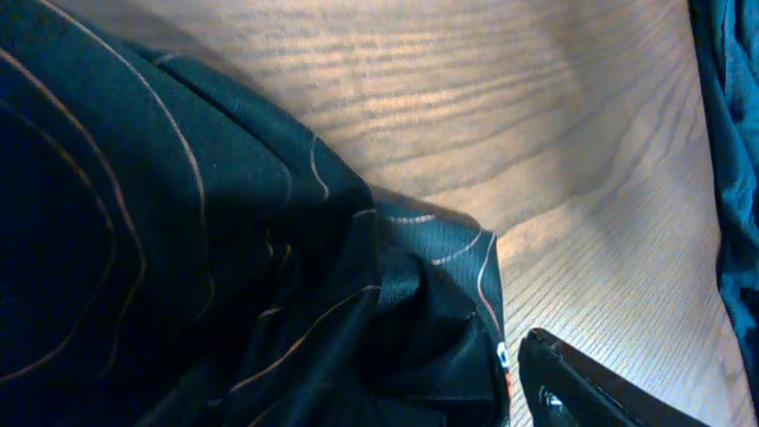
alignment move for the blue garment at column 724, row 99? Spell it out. Right by thirty-one centimetres and up by one centimetre
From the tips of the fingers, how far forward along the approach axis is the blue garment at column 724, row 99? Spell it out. Twenty-nine centimetres
